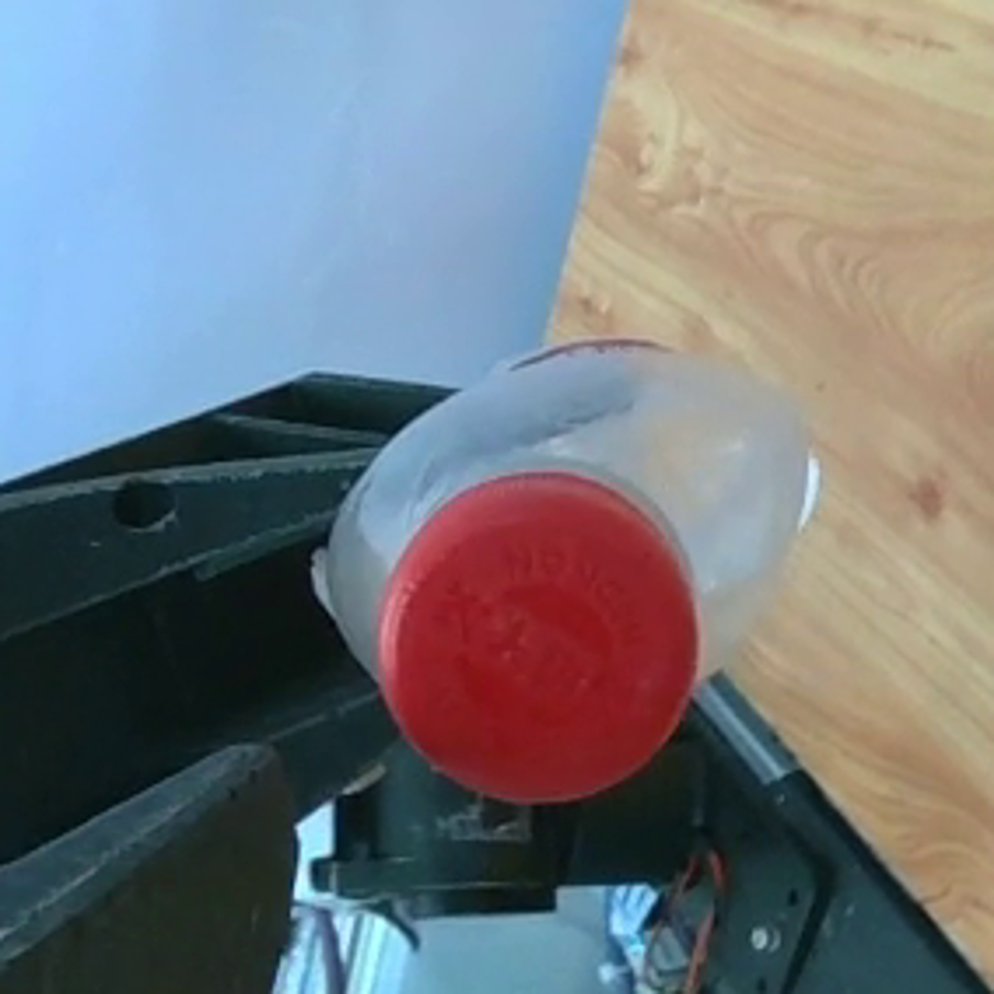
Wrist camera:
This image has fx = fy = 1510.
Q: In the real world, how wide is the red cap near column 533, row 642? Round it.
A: 3 centimetres
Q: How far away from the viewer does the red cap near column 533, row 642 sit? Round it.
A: 14 centimetres
